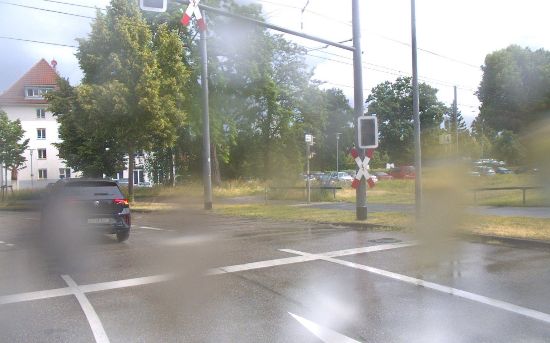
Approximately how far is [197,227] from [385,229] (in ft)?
18.7

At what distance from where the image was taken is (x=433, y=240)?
444 inches

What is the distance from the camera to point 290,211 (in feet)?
68.8

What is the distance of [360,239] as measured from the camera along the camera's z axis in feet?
39.3

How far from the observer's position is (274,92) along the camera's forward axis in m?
39.0

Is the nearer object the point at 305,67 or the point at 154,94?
the point at 154,94

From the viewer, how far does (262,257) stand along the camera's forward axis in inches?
371

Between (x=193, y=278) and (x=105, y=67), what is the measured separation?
822 inches

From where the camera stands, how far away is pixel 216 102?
37.7 metres

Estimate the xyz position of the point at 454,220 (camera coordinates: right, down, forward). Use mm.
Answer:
(5185, 1358, 14431)

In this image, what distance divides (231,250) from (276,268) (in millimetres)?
2271

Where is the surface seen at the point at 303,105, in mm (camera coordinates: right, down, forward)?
(2473, -5536, 44034)

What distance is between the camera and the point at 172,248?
11635 mm

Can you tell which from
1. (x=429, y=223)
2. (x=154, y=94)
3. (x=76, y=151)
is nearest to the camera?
(x=429, y=223)

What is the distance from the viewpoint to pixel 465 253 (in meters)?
9.19

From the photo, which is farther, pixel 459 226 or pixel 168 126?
pixel 168 126

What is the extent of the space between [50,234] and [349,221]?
28.2ft

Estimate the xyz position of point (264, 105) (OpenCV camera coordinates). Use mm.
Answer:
(-902, -5365, 42813)

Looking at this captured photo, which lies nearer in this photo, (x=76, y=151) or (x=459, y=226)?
(x=459, y=226)

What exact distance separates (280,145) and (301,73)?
6.56 metres

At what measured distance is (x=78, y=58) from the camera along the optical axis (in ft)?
92.9

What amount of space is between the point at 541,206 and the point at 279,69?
28.4 metres

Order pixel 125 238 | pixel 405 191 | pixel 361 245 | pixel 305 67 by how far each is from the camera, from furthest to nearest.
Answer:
pixel 305 67
pixel 405 191
pixel 125 238
pixel 361 245
